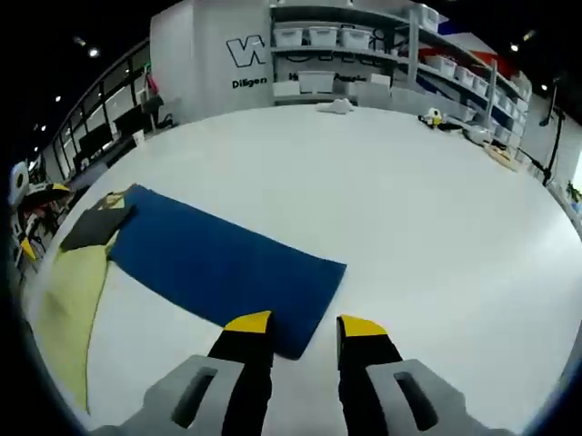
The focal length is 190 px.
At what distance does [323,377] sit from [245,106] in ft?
8.961

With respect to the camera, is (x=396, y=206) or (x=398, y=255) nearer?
(x=398, y=255)

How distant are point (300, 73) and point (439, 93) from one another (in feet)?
6.998

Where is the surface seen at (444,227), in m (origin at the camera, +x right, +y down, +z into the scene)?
(0.178, 0.001, 0.193)

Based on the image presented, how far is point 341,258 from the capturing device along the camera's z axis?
0.563 feet

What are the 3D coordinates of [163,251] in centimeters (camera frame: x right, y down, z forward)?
(-16.1, 2.8, 18.0)

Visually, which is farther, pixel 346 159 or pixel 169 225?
pixel 346 159

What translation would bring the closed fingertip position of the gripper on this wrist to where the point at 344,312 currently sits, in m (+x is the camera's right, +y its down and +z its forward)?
(0.021, 0.010, 0.007)

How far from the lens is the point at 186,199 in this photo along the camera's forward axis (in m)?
0.256

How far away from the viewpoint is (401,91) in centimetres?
80.3

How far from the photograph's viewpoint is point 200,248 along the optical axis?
0.604ft

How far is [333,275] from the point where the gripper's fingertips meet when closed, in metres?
0.035

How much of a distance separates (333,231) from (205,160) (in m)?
0.324

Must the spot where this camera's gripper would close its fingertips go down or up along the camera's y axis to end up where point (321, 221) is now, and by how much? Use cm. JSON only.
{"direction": "up", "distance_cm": 6.2}

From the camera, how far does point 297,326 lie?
4.99 inches

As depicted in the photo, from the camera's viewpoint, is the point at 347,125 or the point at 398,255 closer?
the point at 398,255

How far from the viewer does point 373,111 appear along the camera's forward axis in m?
0.733

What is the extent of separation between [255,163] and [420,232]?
0.280 metres

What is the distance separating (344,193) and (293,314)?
0.167 metres

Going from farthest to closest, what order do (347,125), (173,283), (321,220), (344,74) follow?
(344,74), (347,125), (321,220), (173,283)

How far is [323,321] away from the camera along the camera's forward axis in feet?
0.429

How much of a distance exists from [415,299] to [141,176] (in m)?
0.591

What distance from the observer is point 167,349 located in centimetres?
10.6

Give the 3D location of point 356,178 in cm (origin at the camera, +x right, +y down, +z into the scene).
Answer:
(8.2, -7.3, 27.3)

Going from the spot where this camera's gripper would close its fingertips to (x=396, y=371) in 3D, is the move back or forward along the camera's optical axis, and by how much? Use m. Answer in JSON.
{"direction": "back", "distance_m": 0.080}

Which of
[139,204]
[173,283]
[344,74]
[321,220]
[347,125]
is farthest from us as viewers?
[344,74]

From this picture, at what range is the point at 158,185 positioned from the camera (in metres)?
0.302
